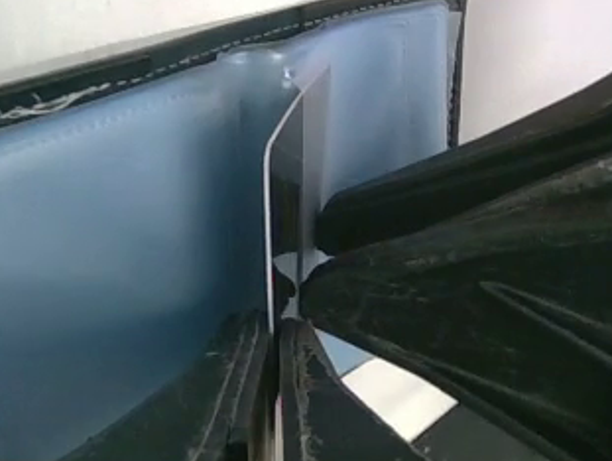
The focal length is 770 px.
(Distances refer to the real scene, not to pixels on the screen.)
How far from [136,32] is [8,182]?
0.036m

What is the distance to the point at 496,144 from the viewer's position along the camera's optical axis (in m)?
0.165

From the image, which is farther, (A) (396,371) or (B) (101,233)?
(A) (396,371)

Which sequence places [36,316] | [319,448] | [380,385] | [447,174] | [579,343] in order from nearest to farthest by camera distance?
[319,448], [36,316], [579,343], [447,174], [380,385]

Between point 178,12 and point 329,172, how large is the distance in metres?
0.052

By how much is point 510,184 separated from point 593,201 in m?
0.030

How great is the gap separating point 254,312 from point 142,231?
25mm

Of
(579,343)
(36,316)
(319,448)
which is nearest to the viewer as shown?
(319,448)

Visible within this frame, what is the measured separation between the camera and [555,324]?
5.69 inches

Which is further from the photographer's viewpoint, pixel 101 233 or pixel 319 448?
pixel 101 233

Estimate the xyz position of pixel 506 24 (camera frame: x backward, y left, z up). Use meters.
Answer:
(-0.233, -0.060, 0.062)

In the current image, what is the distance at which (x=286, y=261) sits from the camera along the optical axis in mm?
159

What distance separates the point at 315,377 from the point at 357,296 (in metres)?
0.048

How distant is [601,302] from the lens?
0.462ft

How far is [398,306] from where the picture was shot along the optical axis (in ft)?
0.495

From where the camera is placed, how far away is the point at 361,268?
0.149 meters

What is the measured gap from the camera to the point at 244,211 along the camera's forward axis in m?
0.154

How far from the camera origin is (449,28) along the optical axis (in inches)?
7.67

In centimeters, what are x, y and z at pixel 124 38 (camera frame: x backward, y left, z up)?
(-12.9, 3.0, 3.2)

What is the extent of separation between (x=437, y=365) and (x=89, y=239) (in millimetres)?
73

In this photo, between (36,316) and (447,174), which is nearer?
(36,316)

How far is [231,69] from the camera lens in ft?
0.461

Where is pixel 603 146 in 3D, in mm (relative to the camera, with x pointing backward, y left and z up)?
(-156, -60, 17)
